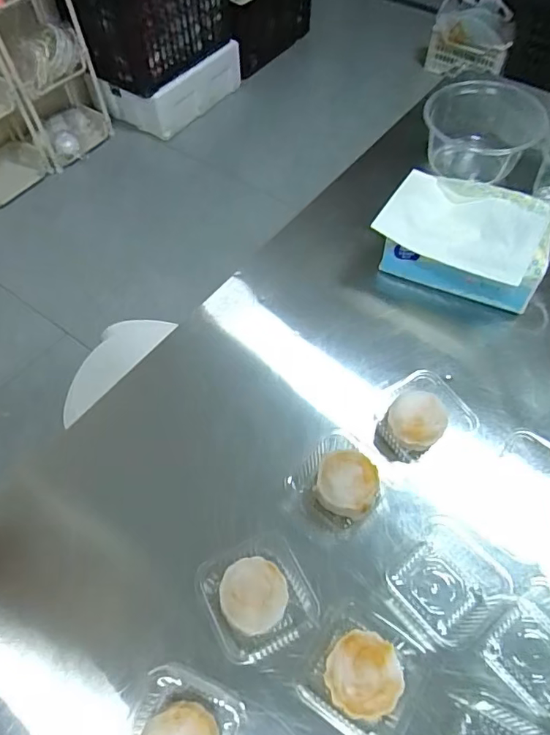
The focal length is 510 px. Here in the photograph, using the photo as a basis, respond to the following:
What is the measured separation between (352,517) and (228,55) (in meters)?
2.15

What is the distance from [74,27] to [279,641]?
6.670ft

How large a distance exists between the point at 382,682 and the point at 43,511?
0.47 m

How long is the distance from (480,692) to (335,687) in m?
0.09

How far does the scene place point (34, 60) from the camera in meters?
1.62

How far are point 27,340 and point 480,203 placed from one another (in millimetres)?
1485

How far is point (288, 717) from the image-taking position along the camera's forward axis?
0.30m

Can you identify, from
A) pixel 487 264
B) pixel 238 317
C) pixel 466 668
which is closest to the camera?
pixel 466 668

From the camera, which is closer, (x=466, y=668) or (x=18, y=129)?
(x=466, y=668)

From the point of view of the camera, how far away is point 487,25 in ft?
6.76

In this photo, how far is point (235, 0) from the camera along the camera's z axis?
1.95 m

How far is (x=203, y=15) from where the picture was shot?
6.221ft

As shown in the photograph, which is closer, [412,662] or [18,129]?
[412,662]

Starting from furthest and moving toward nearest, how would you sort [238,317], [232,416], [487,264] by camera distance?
[238,317], [232,416], [487,264]

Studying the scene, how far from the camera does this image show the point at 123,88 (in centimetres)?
185.9

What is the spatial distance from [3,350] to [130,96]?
40.24 inches

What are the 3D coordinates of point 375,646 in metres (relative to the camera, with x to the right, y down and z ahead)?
(0.059, 0.163, 0.295)

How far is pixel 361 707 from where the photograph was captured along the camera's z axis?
0.28 metres

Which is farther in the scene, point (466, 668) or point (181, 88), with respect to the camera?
point (181, 88)

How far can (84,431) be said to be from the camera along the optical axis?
152.0cm

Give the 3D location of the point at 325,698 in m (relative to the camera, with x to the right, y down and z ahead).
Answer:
(0.030, 0.199, 0.301)

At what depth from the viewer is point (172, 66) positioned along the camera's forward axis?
1.92 meters

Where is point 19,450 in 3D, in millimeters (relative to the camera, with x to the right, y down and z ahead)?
(-736, 240, 1441)
